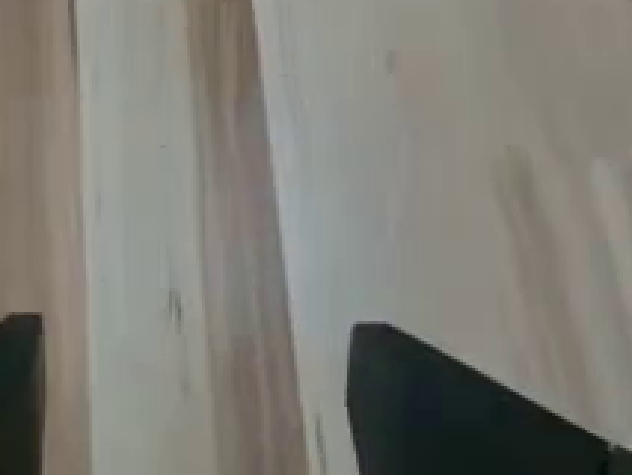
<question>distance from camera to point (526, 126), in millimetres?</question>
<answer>230 mm</answer>
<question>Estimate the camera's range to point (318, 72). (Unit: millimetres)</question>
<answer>232 mm</answer>
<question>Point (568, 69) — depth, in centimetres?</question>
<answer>23.6 cm</answer>
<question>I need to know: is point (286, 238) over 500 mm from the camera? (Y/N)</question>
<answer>N</answer>
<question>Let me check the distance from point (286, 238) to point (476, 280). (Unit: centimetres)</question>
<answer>4.1 cm</answer>
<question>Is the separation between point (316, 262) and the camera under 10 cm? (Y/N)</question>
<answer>N</answer>
